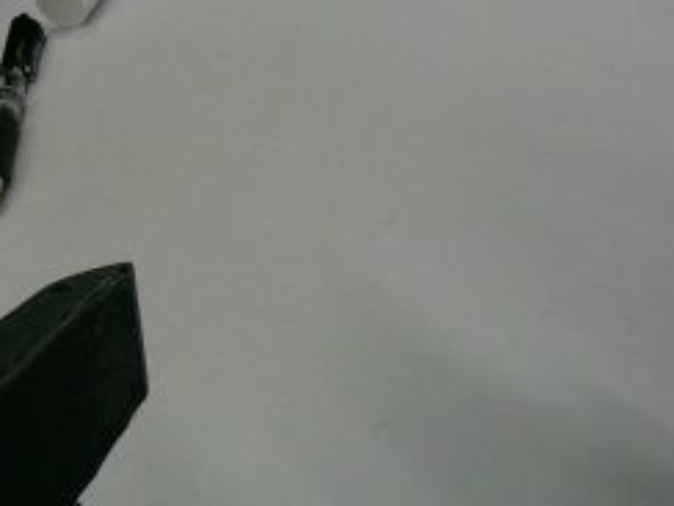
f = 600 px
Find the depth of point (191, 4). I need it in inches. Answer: Around 11.4in.
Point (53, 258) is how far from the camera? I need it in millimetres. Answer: It's about 204mm away.
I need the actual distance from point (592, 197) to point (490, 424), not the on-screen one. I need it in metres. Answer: 0.070m or so.
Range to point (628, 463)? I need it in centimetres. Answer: Estimated at 11.7cm.
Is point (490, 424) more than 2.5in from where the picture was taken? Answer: yes
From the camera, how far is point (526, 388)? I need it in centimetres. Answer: Approximately 13.3cm.
